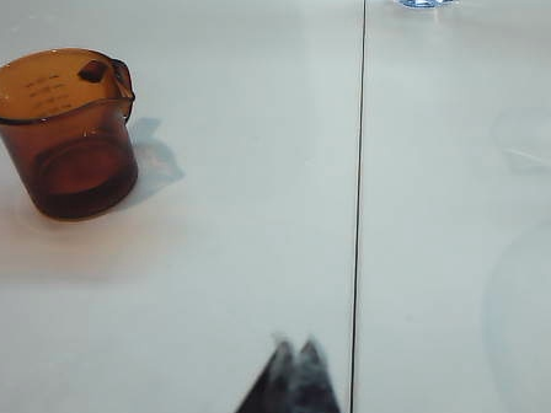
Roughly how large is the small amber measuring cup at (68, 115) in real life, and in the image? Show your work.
Real span ≈ 7.9 cm
Opposite edges: (30, 54), (120, 198)
Apparent span = √((120 − 30)² + (198 − 54)²) = 170 px
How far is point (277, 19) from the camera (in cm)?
43.0
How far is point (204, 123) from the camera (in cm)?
32.6
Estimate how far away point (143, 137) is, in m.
0.316
